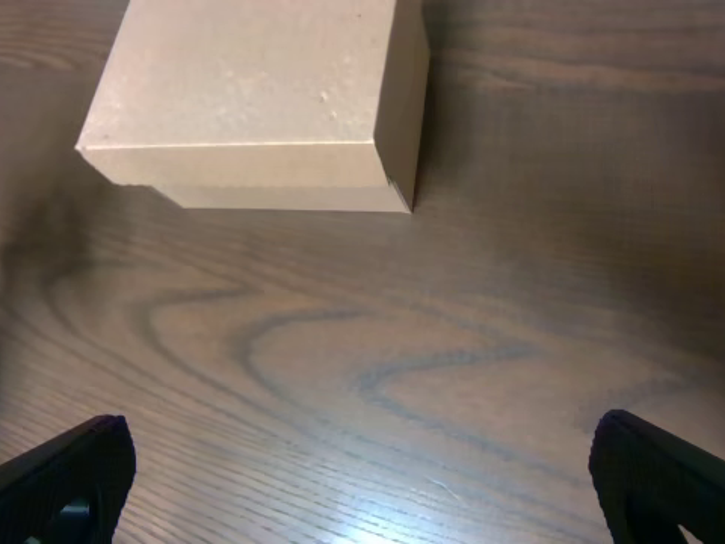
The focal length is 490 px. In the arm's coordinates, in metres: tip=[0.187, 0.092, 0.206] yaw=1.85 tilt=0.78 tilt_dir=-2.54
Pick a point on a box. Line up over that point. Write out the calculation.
Box: pixel (259, 103)
Going straight down, the gripper lands at: (466, 432)
Offset right in the picture ≈ -0.093 m
Offset up in the picture ≈ 0.173 m
Picture right, in the arm's axes = (cos(yaw), sin(yaw)) = (cos(1.85), sin(1.85)) = (-0.276, 0.961)
Picture up, in the arm's axes = (-sin(yaw), cos(yaw)) = (-0.961, -0.276)
Move = offset right × picture right + offset up × picture up = -0.093 × (-0.276, 0.961) + 0.173 × (-0.961, -0.276) = (-0.141, -0.137) m
New position = tip + move = (0.187, 0.092) + (-0.141, -0.137) = (0.046, -0.045) m
Distance to move = √((-0.141)² + (-0.137)²) = 0.197 m
Lined up already (within 0.02 m)? 0.197 ≥ 0.02, so no
